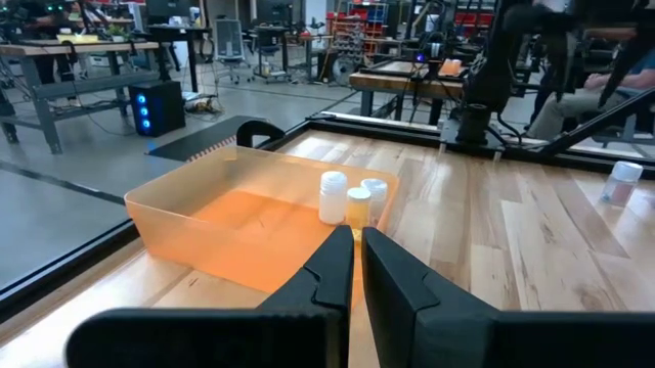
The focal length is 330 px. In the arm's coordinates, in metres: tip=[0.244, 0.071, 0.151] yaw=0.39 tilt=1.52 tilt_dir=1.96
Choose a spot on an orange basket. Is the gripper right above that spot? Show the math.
Orange basket: pixel (246, 220)
Going straight down, the gripper lands: below the picture
Offset right in the picture ≈ -0.114 m
Offset up in the picture ≈ 0.286 m
Picture right, in the arm's axes = (cos(yaw), sin(yaw)) = (cos(0.39), sin(0.39)) = (0.925, 0.380)
Picture up, in the arm's axes = (-sin(yaw), cos(yaw)) = (-0.380, 0.925)
Move = offset right * picture right + offset up * picture up = -0.114 * (0.925, 0.380) + 0.286 * (-0.380, 0.925) = (-0.214, 0.221) m
Goal = tip + move = (0.244, 0.071) + (-0.214, 0.221) = (0.030, 0.292) m
Distance to move = sqrt((-0.214)^2 + 0.221^2) = 0.308 m
Lined up (within 0.02 m)? 0.308 >= 0.02, so no
